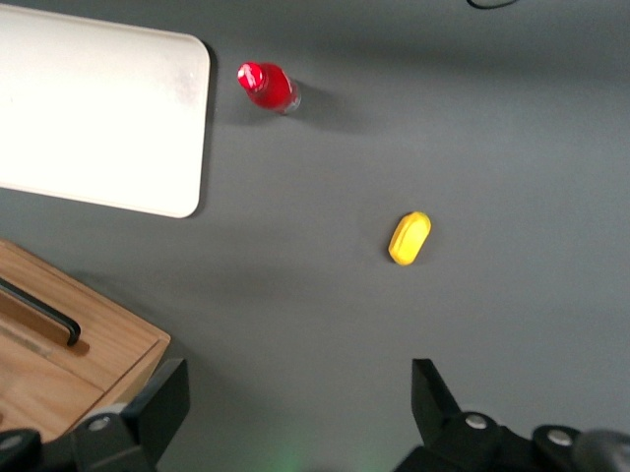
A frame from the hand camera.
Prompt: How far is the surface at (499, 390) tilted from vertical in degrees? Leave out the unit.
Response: 90

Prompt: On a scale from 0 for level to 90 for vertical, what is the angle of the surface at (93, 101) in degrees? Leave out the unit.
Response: 0

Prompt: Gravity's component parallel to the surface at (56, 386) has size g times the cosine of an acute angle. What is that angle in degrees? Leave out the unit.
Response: 1

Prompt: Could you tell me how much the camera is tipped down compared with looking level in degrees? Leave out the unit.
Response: 75

